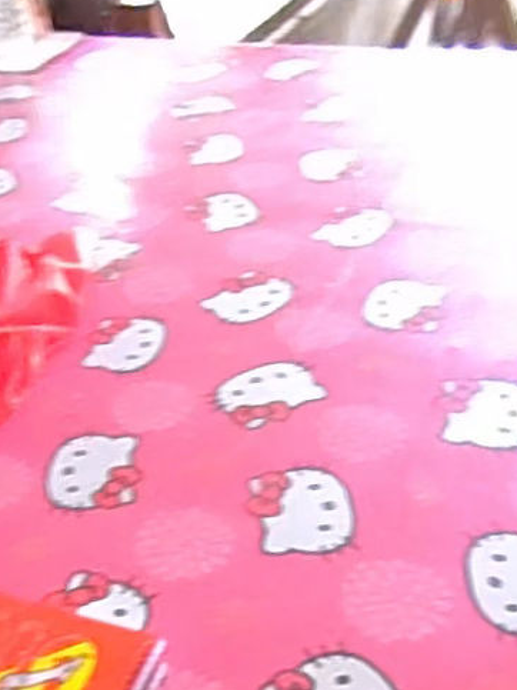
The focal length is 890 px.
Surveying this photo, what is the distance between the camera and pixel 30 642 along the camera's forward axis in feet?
1.70

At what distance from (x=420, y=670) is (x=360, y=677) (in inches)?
1.38

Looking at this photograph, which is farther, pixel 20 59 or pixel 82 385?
pixel 20 59

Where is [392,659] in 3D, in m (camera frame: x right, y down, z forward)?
(0.079, 0.185, 0.510)

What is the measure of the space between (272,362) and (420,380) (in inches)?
4.92

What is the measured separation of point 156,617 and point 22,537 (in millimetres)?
125

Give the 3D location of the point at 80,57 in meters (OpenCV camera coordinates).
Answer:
(-0.286, -0.458, 1.467)

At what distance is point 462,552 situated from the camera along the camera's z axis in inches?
22.30

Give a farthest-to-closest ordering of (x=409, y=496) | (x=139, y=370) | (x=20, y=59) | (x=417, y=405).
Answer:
(x=20, y=59) → (x=139, y=370) → (x=417, y=405) → (x=409, y=496)

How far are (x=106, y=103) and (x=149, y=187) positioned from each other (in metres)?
0.25

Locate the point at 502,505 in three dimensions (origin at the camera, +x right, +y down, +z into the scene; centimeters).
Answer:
(16.4, 10.8, 59.4)

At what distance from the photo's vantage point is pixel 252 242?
91.7cm

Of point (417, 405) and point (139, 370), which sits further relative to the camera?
point (139, 370)

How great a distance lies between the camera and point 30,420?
2.342ft

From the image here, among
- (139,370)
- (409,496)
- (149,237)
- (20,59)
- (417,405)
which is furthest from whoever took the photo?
(20,59)

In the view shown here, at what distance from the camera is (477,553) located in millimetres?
564

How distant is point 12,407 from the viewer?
28.45 inches

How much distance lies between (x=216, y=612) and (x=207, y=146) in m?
0.66

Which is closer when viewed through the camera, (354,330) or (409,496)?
(409,496)

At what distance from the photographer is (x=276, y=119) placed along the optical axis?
44.78 inches

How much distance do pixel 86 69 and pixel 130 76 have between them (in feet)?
0.35

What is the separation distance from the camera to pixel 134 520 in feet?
2.03

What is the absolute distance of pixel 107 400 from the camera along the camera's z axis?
0.73 m
